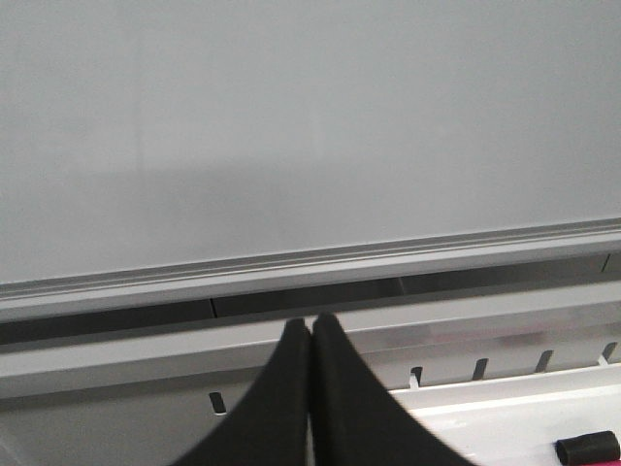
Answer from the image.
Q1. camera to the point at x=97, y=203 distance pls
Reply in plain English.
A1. Approximately 0.266 meters.

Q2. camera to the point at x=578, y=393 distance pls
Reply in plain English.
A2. Approximately 0.313 meters.

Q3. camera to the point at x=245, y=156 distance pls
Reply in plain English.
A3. Approximately 0.264 meters.

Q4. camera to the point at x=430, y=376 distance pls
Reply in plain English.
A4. Approximately 0.335 meters.

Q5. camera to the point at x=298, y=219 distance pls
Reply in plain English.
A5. Approximately 0.289 meters.

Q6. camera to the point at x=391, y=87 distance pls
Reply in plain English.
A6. Approximately 0.258 meters.

